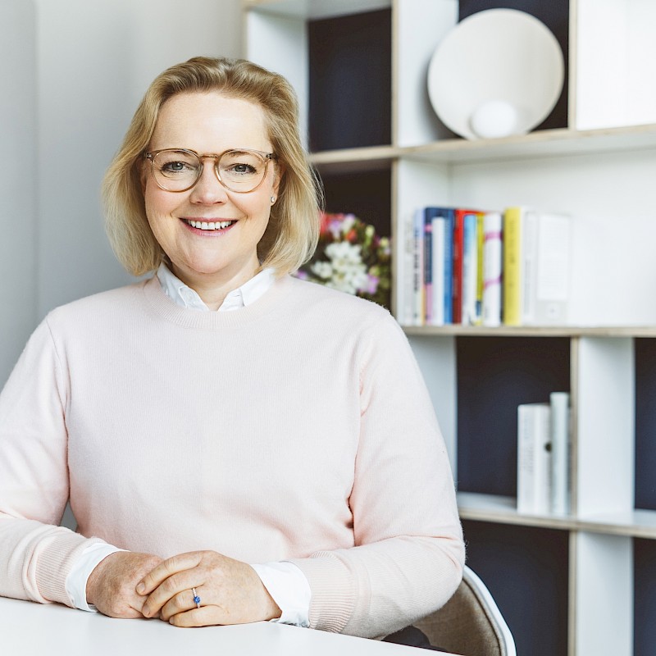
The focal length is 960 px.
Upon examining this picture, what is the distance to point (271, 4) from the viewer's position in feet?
8.43

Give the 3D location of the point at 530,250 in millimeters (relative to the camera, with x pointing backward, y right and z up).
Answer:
(-2309, 486, 186)

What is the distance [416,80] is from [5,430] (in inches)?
56.1

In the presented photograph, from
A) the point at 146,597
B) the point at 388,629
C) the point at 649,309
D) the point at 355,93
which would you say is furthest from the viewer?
the point at 355,93

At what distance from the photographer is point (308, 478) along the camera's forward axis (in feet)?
4.95

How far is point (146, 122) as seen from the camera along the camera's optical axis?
162 cm

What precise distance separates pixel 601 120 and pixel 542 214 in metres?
0.26

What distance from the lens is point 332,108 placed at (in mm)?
2838

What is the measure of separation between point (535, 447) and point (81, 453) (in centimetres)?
115

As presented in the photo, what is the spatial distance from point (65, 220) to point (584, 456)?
1.39 m

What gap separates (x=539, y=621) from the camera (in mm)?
2523

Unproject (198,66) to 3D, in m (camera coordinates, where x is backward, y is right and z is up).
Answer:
(-1.62, -0.22, 0.44)

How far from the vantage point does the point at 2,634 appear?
1.12 metres

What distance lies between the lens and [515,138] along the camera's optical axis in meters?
2.23

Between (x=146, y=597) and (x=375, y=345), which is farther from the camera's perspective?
(x=375, y=345)

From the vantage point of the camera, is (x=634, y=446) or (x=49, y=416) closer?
(x=49, y=416)

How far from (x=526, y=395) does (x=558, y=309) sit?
0.31 metres

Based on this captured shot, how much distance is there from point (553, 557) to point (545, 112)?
1143 millimetres

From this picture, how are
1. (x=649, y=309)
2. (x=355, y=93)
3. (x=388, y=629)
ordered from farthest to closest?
(x=355, y=93), (x=649, y=309), (x=388, y=629)

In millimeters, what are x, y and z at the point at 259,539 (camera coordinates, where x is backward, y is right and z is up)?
(-1520, -108, -336)

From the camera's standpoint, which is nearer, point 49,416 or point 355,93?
point 49,416

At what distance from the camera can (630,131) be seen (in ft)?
6.84

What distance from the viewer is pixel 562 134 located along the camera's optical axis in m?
2.18
